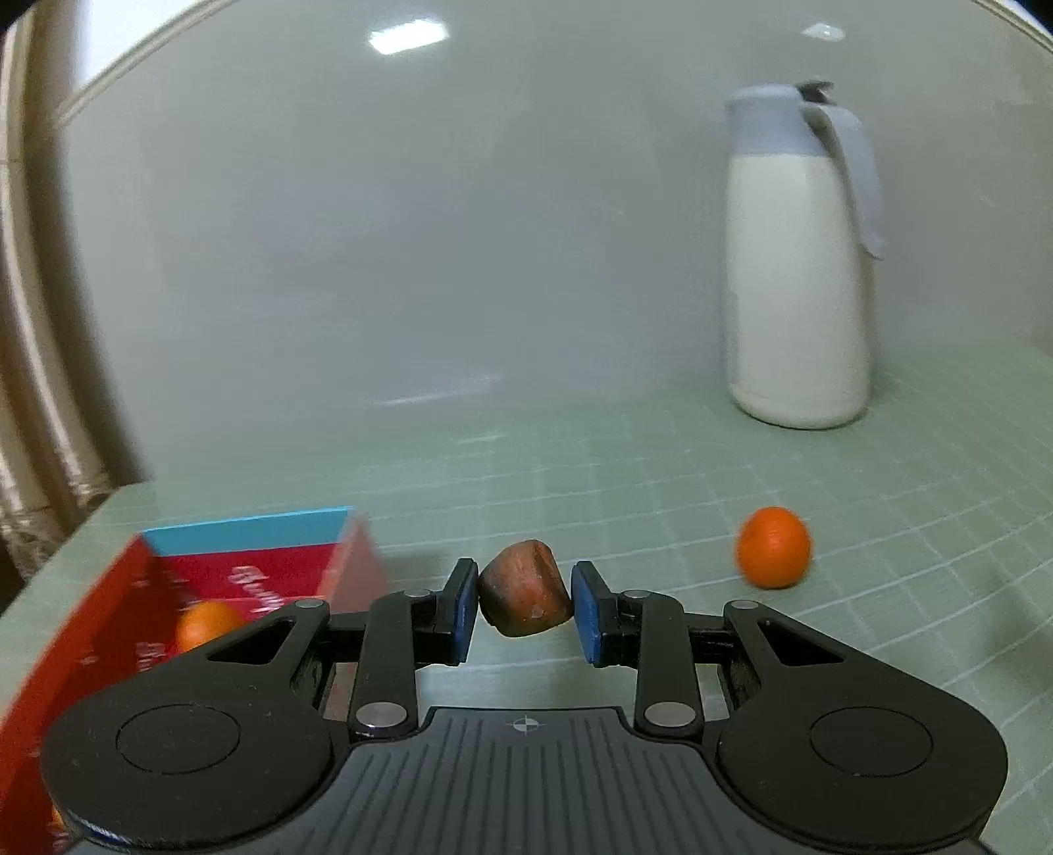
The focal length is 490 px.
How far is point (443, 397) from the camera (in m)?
0.478
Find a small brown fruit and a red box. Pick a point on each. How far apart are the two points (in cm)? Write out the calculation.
Small brown fruit: at (524, 598), depth ≈ 13.0 cm
Red box: at (250, 562), depth ≈ 25.2 cm
Gap across the image ≈ 16.3 cm
Depth gap = 25.2 - 13.0 = 12.2 cm
Distance = sqrt(gap across the image^2 + depth gap^2) = sqrt(16.3^2 + 12.2^2) = 20.4 cm
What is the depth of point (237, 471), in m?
0.461
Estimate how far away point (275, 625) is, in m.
0.084
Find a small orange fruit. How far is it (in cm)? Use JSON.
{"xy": [773, 550], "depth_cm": 20.1}
